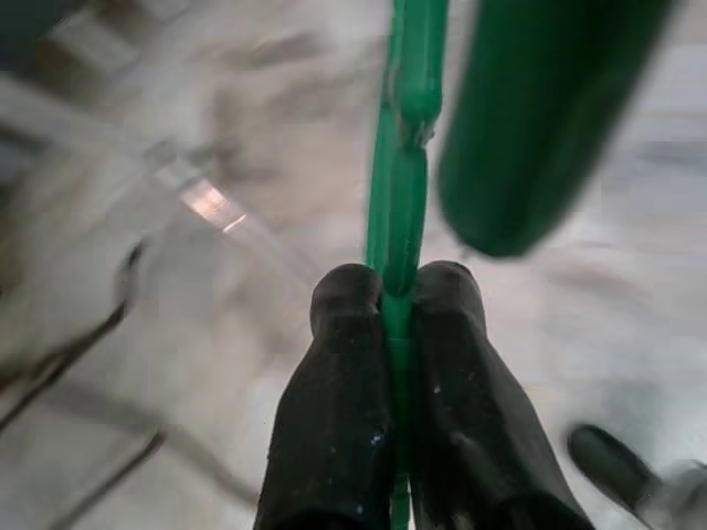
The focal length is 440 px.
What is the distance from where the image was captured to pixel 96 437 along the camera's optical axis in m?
0.880

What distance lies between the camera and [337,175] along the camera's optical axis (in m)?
0.822

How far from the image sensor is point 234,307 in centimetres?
84.0

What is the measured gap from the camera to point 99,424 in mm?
880

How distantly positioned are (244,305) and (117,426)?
1.178ft

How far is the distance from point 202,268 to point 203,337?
13.5 cm

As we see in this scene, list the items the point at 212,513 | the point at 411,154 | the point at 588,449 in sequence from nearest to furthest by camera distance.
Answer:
the point at 411,154
the point at 588,449
the point at 212,513

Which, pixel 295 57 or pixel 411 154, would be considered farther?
pixel 295 57

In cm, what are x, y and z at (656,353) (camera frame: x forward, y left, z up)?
(60.8, -41.2, -11.8)

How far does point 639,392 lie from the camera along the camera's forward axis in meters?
0.607

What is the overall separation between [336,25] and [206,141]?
0.354m

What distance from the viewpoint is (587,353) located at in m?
0.638

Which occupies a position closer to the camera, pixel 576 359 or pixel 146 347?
pixel 576 359

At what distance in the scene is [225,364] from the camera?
82.5 cm

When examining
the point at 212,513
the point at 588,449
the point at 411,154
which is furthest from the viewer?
the point at 212,513

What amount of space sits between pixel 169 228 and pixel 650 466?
0.916 metres

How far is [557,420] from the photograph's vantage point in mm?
637

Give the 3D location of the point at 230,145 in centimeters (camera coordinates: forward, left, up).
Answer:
(90.9, 25.9, 25.2)

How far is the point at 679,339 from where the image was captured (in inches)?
23.70

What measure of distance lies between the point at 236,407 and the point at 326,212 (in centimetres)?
39.2

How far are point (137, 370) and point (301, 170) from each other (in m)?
0.508

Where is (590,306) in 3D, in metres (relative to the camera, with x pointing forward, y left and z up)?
(0.649, -0.342, -0.057)
